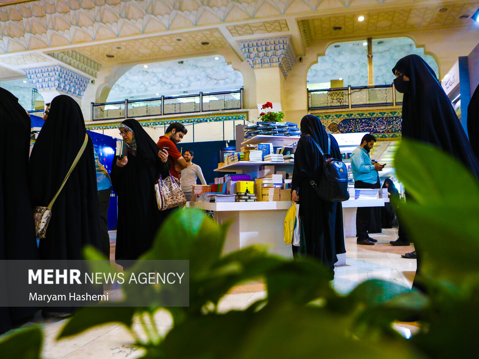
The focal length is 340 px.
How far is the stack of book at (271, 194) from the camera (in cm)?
280.7
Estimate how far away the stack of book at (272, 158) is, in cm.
317.8
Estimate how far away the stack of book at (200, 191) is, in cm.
369.1
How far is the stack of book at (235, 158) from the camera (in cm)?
347.9
